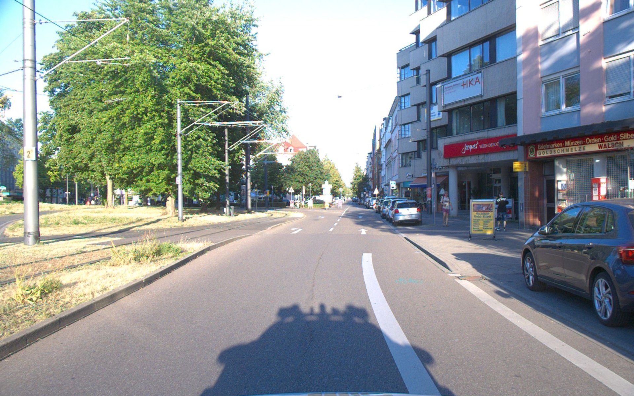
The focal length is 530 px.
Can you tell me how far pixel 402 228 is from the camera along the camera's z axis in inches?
1135

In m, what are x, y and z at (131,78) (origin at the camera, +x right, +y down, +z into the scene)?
(-11.55, -6.73, 32.36)

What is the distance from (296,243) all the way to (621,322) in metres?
13.9

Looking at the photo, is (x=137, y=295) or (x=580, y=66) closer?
(x=137, y=295)

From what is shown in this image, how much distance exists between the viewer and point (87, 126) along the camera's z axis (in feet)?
141

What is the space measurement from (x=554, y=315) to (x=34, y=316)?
21.9ft

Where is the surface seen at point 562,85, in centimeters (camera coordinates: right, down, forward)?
(989, -428, 2198)

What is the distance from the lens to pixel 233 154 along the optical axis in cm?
4689

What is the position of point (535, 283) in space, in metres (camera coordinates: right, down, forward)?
(3.53, 1.40, 8.84)

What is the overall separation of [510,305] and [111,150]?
1397 inches

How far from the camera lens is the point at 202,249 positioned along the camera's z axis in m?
15.1

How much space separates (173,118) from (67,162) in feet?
48.4

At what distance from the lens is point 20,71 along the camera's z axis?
17333mm

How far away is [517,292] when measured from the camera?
890cm

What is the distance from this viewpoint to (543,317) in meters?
7.06

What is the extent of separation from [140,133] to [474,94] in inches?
878

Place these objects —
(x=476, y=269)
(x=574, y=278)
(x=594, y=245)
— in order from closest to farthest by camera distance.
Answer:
(x=594, y=245) → (x=574, y=278) → (x=476, y=269)

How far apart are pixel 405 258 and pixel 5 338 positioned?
10.1 m

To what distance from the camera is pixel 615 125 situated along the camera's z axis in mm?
17932

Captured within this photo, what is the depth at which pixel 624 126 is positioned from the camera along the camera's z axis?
17805 millimetres

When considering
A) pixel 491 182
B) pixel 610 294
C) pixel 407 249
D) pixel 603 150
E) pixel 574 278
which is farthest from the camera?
pixel 491 182

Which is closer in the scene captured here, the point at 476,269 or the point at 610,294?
the point at 610,294

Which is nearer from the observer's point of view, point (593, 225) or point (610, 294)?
point (610, 294)
